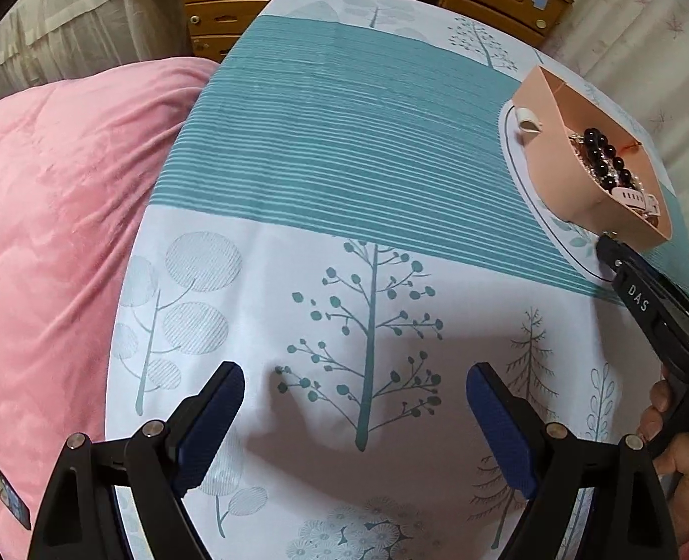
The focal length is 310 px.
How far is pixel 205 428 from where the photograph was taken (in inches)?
3.07

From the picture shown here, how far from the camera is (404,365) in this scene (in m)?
0.148

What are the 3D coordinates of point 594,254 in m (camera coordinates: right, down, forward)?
(0.202, -0.022, 0.188)

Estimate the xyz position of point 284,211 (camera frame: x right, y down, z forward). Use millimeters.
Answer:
(-32, -37, 161)

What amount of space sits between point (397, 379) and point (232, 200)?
130 mm

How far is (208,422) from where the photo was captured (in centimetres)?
8.0

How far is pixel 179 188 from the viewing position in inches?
6.17

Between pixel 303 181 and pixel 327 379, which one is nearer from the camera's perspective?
pixel 327 379

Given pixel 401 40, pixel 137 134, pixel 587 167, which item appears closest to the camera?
pixel 587 167

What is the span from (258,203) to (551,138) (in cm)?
20.5

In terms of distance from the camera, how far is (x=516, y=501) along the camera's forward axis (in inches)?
5.21

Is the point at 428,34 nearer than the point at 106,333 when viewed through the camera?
Yes

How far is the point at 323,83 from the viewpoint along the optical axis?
192 mm

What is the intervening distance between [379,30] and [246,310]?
0.282 m

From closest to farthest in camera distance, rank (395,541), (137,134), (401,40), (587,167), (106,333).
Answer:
(395,541) → (587,167) → (401,40) → (106,333) → (137,134)

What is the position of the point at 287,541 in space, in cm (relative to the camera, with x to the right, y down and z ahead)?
(-3.1, 13.7, 11.6)

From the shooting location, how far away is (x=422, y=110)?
19.6 centimetres

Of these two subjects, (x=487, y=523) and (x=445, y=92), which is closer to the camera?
(x=487, y=523)

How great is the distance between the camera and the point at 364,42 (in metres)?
0.215

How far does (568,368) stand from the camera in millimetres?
159

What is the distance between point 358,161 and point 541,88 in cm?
17.3

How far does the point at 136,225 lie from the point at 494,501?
43.1cm

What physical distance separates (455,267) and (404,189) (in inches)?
2.15
